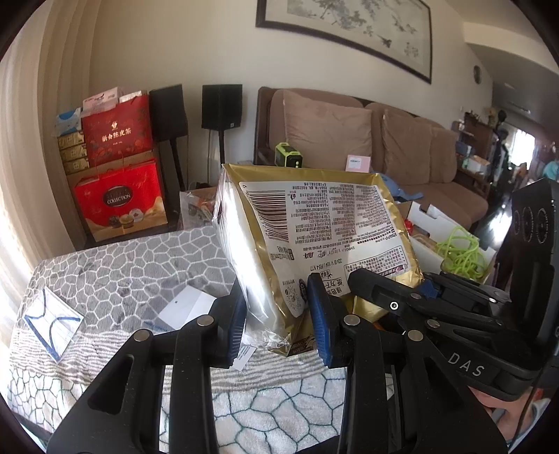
<question>Pixel (285,60) is how far from the camera? Reply in plain English.</question>
<answer>Maybe 979 mm.</answer>
<question>How far is the gold packet near (314,237) from me, looking through this camera? Reply in plain English.</question>
<answer>It's roughly 133 mm from the lens.</answer>
<question>which one closer to camera, pixel (331,182) or pixel (215,348)? Reply in plain English.</question>
<answer>Pixel (215,348) is nearer.</answer>
